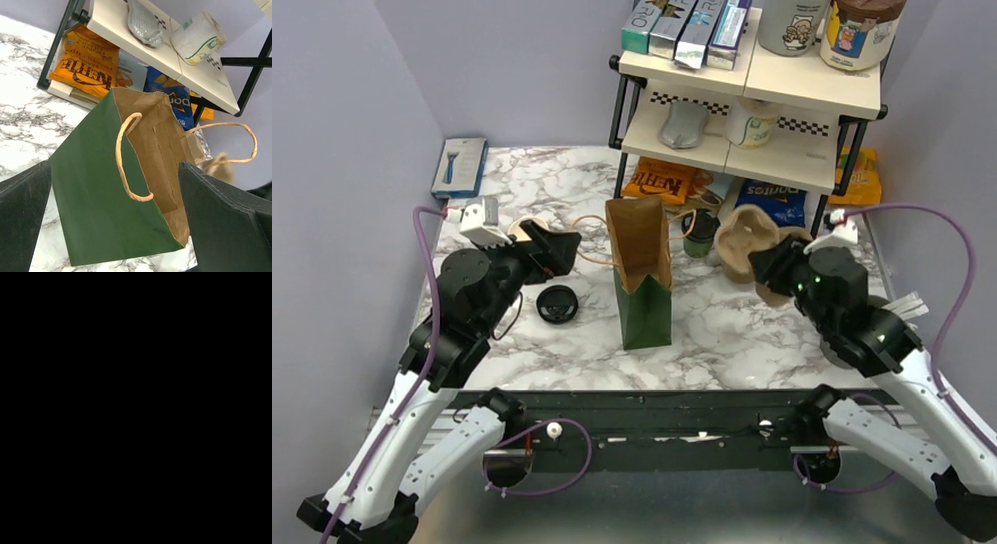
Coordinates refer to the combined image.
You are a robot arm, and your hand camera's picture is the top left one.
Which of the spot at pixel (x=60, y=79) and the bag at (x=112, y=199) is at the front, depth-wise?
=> bag at (x=112, y=199)
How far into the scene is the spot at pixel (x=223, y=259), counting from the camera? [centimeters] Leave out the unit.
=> 8
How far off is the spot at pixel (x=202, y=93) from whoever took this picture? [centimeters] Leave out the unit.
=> 57
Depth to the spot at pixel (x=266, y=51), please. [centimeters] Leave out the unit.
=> 64
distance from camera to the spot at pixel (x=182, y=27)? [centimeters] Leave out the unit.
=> 54
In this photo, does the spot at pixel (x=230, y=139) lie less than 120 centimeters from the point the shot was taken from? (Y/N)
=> Y
